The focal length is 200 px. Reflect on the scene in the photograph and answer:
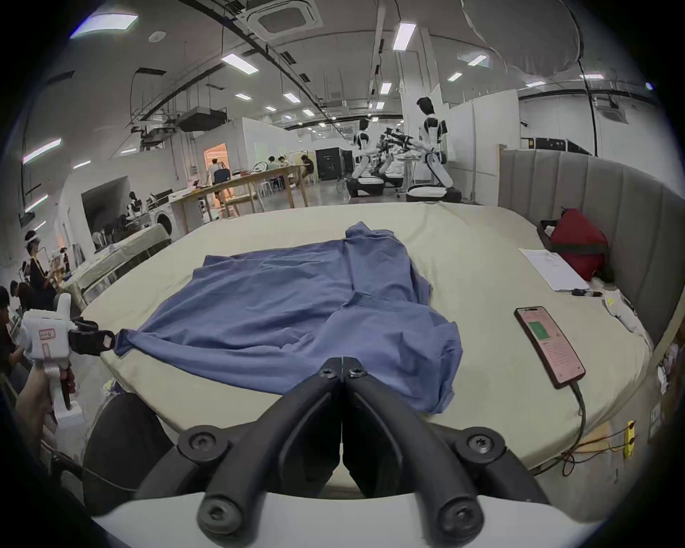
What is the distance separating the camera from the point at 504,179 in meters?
0.795

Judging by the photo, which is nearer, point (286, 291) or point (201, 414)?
point (201, 414)

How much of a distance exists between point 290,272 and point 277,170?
5.640 feet

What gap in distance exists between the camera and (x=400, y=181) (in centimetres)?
439.2

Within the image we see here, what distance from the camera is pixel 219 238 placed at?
0.845 metres

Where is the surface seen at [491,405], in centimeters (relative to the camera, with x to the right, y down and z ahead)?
(17.1, 15.1, 15.9)

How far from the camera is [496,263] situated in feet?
1.339

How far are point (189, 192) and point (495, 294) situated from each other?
3.221 meters

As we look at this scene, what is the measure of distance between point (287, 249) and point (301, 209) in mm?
646

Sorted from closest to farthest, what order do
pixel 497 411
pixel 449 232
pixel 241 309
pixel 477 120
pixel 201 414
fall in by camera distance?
pixel 497 411 < pixel 201 414 < pixel 241 309 < pixel 449 232 < pixel 477 120

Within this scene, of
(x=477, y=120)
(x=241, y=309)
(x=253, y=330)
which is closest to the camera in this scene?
(x=253, y=330)

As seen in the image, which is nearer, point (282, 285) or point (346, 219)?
point (282, 285)

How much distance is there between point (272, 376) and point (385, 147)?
13.623 ft

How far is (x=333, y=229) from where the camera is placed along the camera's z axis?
0.723 meters

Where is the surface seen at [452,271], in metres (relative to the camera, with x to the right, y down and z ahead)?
(0.240, -0.006, 0.403)

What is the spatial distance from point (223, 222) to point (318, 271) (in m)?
1.145

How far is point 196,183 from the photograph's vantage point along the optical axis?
3138mm

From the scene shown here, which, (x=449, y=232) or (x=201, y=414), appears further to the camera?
(x=449, y=232)

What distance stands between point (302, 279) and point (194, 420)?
0.317 m

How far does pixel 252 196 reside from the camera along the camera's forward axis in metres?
2.892

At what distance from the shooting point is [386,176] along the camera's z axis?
4.307m

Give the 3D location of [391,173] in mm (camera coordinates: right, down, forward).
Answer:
(1185, -2469, 4465)

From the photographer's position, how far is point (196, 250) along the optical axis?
75.1 centimetres
